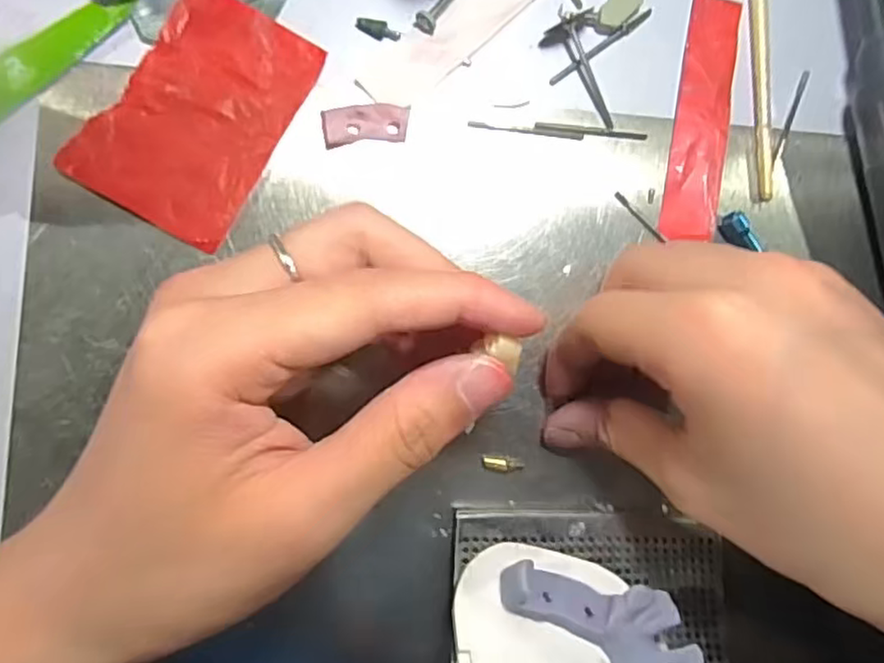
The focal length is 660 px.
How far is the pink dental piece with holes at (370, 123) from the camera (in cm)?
23.8
